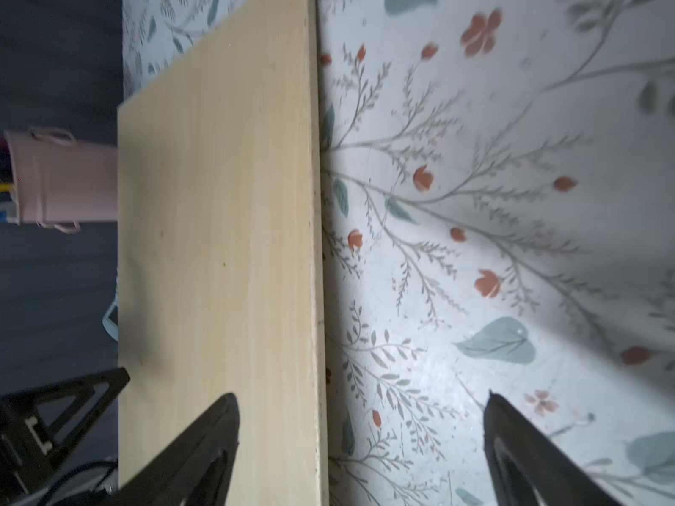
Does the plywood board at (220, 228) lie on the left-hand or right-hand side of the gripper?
left
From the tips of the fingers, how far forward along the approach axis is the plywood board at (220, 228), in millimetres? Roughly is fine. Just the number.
133
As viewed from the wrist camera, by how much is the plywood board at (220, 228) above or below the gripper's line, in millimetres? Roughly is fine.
up by 6
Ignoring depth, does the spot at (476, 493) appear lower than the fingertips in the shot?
yes
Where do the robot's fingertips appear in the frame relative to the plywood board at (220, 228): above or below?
below
